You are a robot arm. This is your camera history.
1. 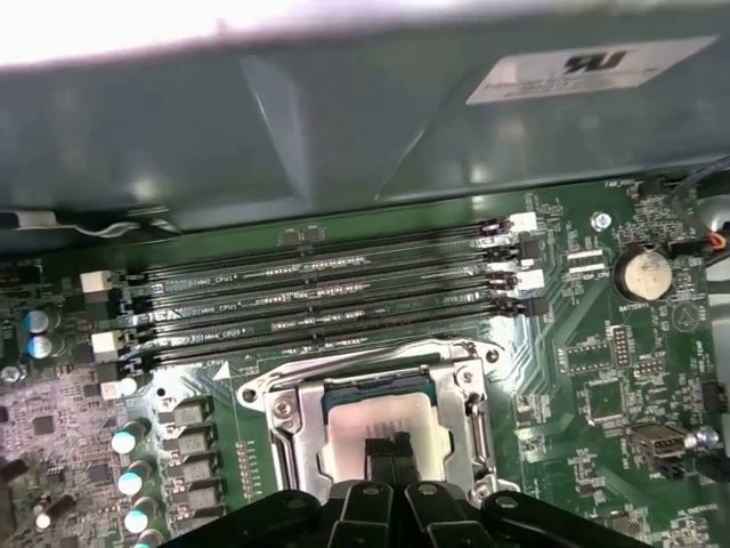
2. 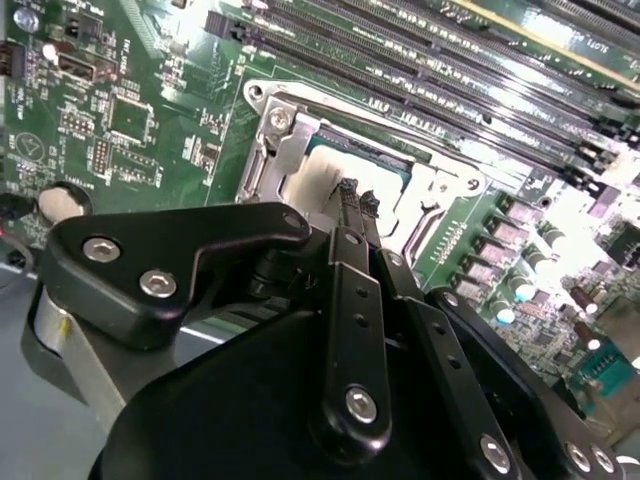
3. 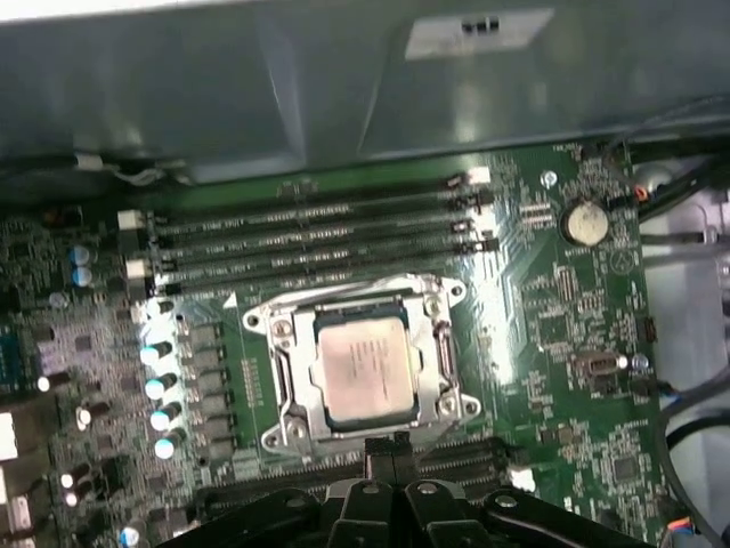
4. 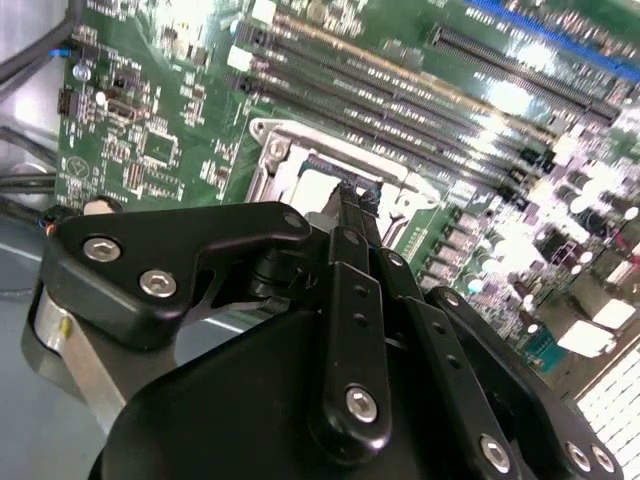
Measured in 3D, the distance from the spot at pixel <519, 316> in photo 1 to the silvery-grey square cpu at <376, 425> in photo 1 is 6.9 centimetres.
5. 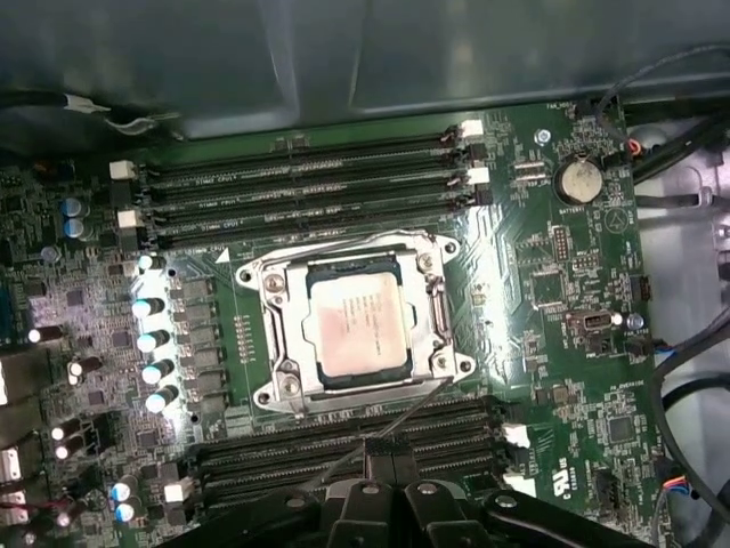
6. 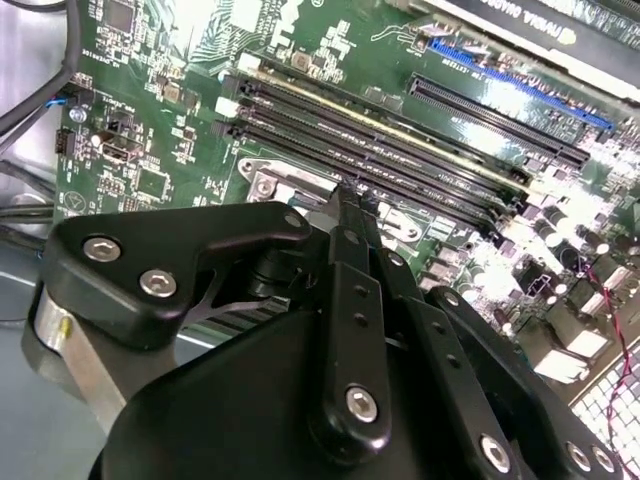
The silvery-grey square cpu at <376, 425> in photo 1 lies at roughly 16.6 centimetres from the camera.
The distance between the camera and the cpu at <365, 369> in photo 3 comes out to 20.1 centimetres.
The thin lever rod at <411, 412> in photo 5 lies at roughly 20.9 centimetres from the camera.
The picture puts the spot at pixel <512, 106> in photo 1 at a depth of 7.7 centimetres.
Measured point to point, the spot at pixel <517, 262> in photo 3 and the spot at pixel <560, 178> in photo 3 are 4.5 centimetres apart.
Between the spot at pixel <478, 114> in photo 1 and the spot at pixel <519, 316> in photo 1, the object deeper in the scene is the spot at pixel <519, 316> in photo 1.
